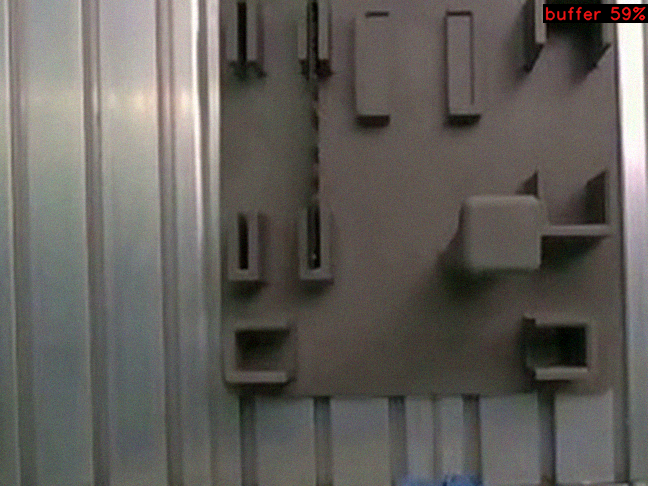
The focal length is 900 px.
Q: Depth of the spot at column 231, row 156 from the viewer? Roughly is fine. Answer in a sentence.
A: The camera sees the spot at column 231, row 156 at a depth of 478 millimetres.
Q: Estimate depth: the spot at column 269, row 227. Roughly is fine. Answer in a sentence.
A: The spot at column 269, row 227 lies at roughly 471 millimetres from the camera.
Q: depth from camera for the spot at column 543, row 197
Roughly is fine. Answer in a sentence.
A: The depth of the spot at column 543, row 197 is 461 millimetres.
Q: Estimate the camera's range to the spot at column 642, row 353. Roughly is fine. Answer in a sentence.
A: The z-distance from the camera to the spot at column 642, row 353 is 457 millimetres.
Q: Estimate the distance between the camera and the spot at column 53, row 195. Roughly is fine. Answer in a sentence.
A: The spot at column 53, row 195 is at a depth of 493 millimetres.
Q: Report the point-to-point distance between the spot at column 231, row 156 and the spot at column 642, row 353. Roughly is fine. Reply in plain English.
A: Straight-line distance, the spot at column 231, row 156 to the spot at column 642, row 353: 240 millimetres.
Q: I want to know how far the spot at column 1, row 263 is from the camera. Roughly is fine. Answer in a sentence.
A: The camera is separated from the spot at column 1, row 263 by 492 millimetres.
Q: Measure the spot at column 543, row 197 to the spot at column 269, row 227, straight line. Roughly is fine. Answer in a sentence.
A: In the real scene, the spot at column 543, row 197 and the spot at column 269, row 227 are separated by 143 millimetres, point to point.
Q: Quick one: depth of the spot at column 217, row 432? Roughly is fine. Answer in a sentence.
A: In this image, the depth of the spot at column 217, row 432 is roughly 471 millimetres.
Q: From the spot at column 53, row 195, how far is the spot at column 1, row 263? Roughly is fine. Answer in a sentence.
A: The straight-line distance between the spot at column 53, row 195 and the spot at column 1, row 263 is 45 millimetres.
